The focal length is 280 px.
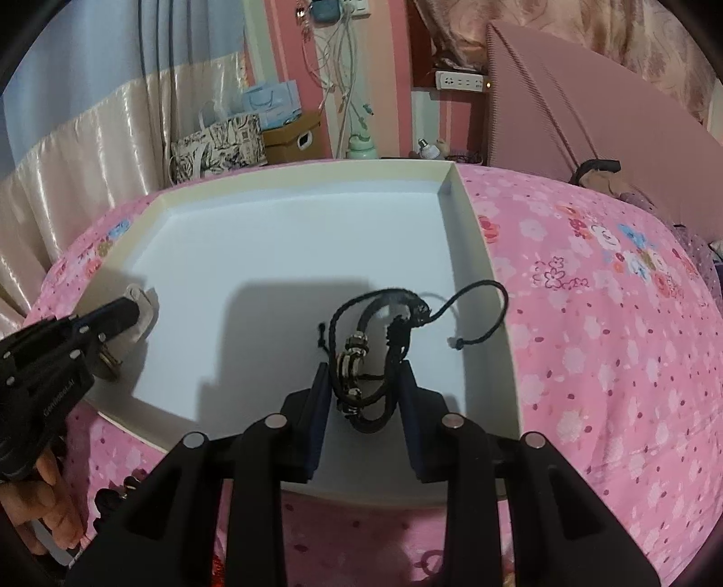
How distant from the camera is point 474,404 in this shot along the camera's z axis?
0.389 ft

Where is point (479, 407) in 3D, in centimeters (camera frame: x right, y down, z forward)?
(5.5, 5.2, 11.6)

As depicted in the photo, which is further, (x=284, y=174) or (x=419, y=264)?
(x=284, y=174)

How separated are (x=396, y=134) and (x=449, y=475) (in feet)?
3.163

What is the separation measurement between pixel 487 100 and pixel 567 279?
0.758 metres

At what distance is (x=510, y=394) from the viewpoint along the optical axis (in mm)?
95

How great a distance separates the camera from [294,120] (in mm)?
675

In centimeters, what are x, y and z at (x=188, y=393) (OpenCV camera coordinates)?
(-10.5, 5.8, 13.6)

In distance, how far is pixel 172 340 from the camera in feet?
0.531

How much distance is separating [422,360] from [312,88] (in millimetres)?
953

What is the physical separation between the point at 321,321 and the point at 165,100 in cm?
68.8

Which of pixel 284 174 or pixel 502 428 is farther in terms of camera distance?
pixel 284 174

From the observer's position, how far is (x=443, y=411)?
0.081 metres

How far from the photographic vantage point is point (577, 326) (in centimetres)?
13.2

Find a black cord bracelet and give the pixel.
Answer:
(362, 357)

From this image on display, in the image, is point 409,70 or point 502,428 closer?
point 502,428

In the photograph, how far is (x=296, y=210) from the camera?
0.778 feet

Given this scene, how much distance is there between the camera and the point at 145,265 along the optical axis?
0.732 ft
